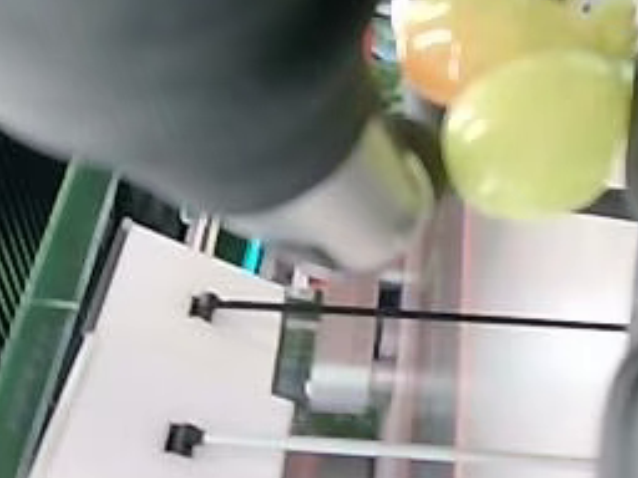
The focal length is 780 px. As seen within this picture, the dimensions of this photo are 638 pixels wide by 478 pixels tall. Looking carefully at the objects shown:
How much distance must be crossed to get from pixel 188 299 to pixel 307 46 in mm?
1285

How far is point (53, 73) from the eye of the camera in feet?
0.22

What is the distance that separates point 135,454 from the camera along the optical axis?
43.86 inches

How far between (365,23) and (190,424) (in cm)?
115.5

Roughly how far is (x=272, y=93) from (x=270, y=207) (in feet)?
0.07

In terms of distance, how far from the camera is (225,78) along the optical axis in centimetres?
6.6

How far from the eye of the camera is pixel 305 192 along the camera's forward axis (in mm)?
88

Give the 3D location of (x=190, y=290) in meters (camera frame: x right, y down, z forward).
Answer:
(-0.206, 0.083, 1.346)

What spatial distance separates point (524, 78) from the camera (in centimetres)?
11.1

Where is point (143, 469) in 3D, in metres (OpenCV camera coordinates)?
(-0.227, 0.304, 1.105)

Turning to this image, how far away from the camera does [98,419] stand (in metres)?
1.12

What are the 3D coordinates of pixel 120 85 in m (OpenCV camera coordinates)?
(-0.016, -0.012, 0.067)

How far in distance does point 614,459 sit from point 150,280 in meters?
1.24

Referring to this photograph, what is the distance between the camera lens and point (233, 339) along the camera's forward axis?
1.33 m

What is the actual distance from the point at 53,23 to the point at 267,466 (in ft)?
3.93

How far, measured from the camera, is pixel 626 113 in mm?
109

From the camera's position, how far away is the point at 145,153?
77 millimetres
